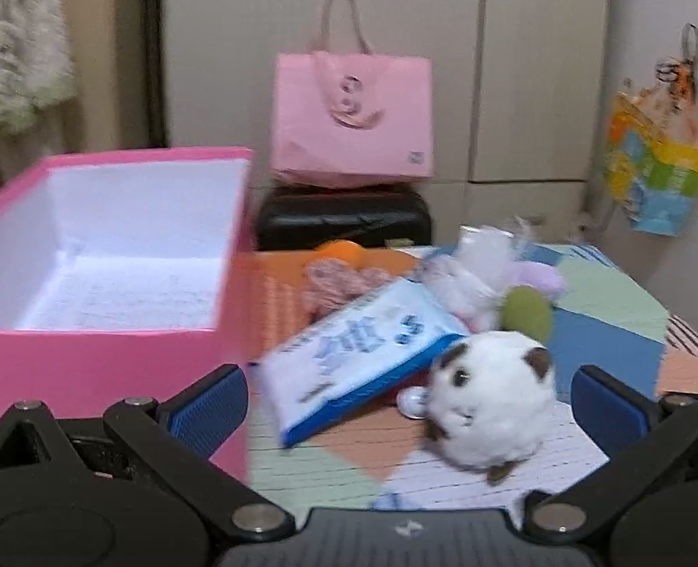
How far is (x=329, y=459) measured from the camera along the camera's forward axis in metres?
0.277

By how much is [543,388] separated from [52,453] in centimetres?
22.2

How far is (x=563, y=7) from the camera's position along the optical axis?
3.347 ft

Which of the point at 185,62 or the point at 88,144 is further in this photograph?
the point at 88,144

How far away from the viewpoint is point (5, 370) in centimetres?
18.8

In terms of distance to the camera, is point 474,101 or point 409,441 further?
point 474,101

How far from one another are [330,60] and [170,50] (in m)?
0.351

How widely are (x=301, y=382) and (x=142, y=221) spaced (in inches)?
10.12

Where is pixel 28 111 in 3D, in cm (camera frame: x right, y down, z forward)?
(-70.9, -35.4, 90.8)

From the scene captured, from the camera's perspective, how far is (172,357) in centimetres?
19.5

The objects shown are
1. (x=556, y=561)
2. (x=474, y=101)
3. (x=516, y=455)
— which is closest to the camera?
(x=556, y=561)

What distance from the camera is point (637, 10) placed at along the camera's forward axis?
0.949 meters

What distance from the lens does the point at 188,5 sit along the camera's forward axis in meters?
0.929

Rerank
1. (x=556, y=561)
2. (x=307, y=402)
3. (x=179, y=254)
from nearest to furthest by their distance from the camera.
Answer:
(x=556, y=561)
(x=307, y=402)
(x=179, y=254)

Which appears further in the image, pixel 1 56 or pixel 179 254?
pixel 1 56

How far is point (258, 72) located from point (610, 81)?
86.8 cm

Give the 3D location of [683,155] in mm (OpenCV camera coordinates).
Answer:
(601, -226, 760)

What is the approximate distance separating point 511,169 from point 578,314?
886 mm

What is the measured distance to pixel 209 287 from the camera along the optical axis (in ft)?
1.422

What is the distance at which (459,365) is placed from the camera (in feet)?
0.785

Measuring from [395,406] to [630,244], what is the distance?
3.336 ft

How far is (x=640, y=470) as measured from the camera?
2.63 inches

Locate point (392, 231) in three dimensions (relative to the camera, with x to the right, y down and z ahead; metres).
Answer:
(0.084, -0.102, 0.986)
